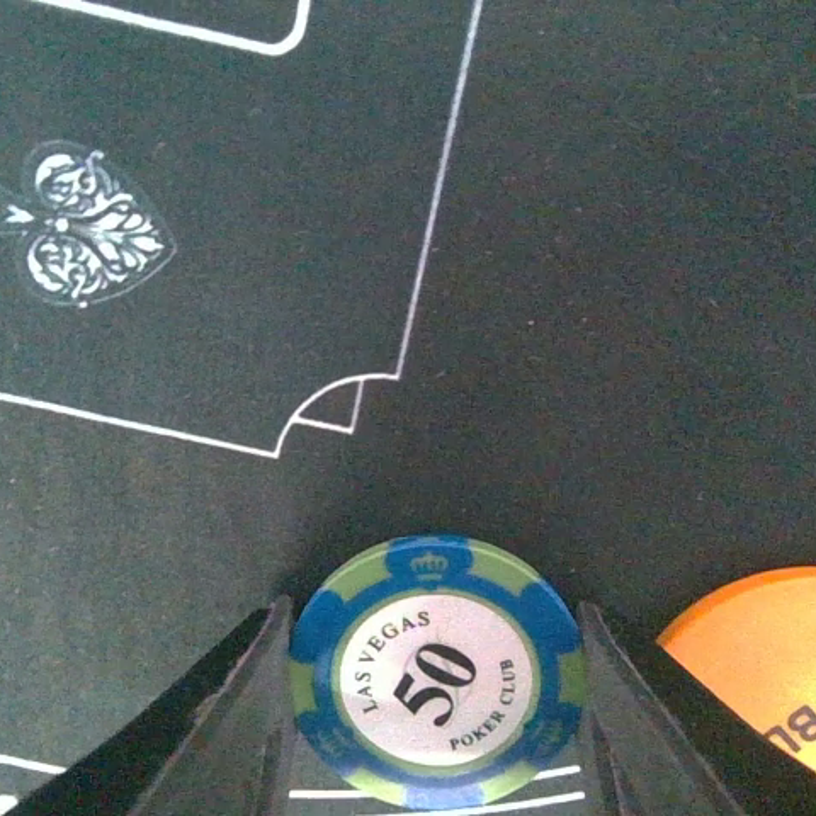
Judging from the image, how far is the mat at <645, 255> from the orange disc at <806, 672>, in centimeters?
6.3 centimeters
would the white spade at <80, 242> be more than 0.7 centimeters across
Yes
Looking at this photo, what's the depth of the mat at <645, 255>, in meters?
0.084 meters
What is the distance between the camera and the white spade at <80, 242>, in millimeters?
84 millimeters
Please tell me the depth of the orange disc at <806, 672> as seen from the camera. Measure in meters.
0.093 meters
